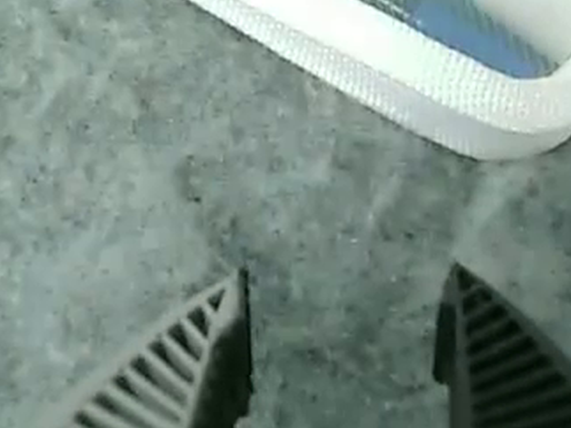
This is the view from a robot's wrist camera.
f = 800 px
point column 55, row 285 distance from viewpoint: 156 mm
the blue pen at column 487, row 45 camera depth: 154 mm
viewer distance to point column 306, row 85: 161 mm
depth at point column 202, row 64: 163 mm
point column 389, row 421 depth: 147 mm
